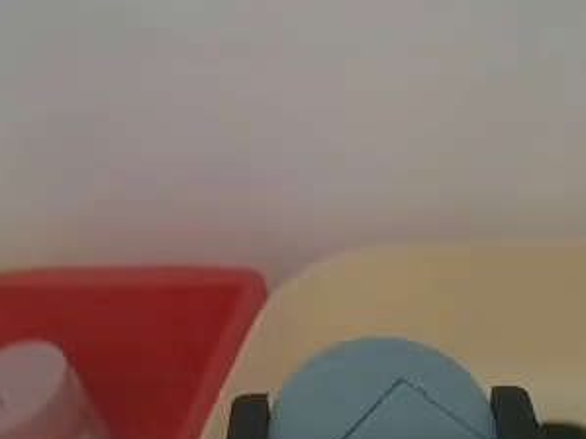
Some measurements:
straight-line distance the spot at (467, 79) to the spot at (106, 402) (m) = 0.26
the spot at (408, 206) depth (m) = 0.40
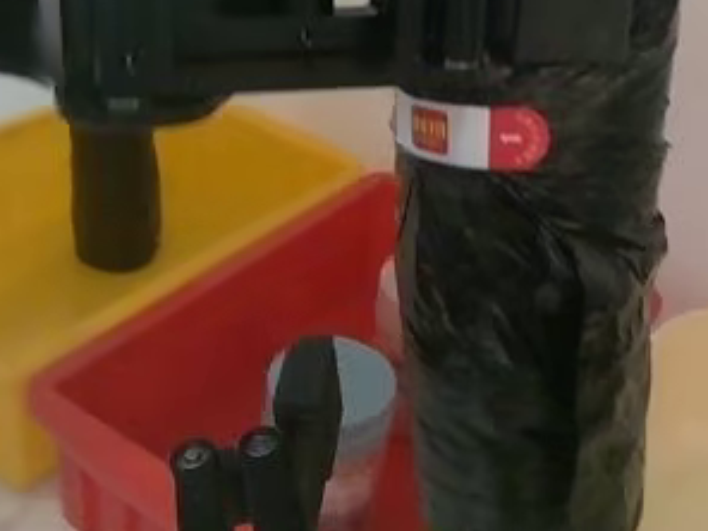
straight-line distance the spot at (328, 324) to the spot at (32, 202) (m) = 0.20
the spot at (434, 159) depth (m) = 0.16
